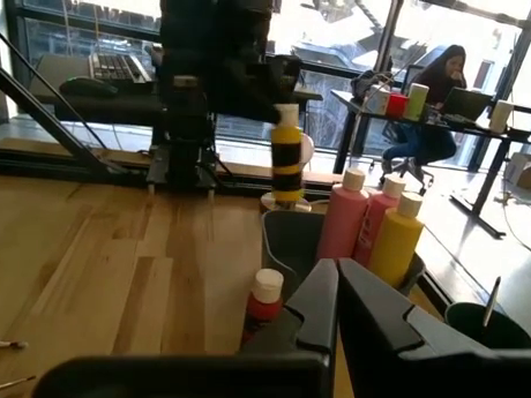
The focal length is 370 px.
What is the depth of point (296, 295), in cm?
7.8
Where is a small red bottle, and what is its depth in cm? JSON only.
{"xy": [264, 300], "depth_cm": 35.3}
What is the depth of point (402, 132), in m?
2.986
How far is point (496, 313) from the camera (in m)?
0.364
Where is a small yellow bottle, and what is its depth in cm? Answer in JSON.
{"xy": [399, 231], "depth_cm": 44.0}
